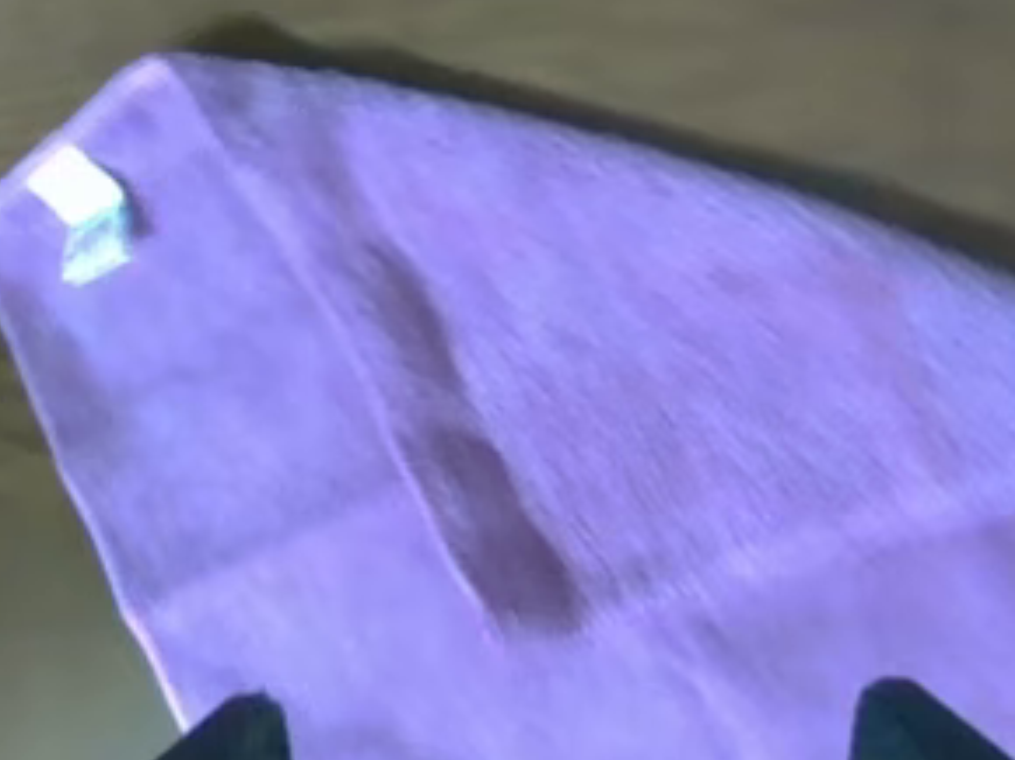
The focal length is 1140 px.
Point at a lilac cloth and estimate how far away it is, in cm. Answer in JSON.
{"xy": [579, 453], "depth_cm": 28.1}
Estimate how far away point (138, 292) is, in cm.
32.9
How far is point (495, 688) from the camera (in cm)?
29.4
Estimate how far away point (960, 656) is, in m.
0.26
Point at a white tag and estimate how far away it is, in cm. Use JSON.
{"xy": [75, 187], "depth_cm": 32.0}
